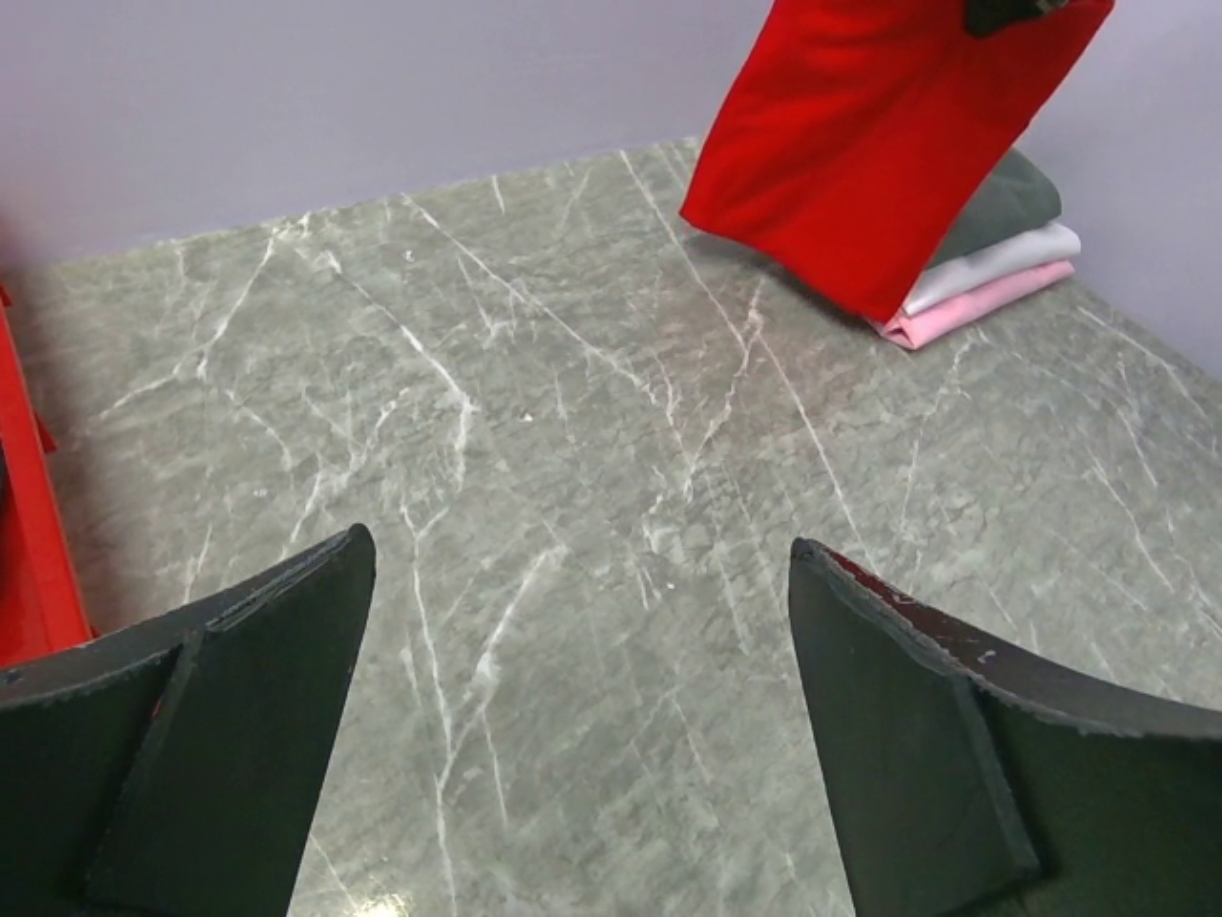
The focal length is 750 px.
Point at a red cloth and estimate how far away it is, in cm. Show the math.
Pixel: (867, 115)
Opposite edges: (761, 34), (993, 163)
Apparent size = sqrt((993 - 761)**2 + (163 - 34)**2) = 265 px
Physical size ~ 18.8 cm
Depth = focal length * physical size / apparent size = 750 * 18.8 / 265 = 53.2 cm
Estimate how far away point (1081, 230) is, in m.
0.773
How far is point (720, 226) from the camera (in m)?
0.635
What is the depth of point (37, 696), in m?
0.068
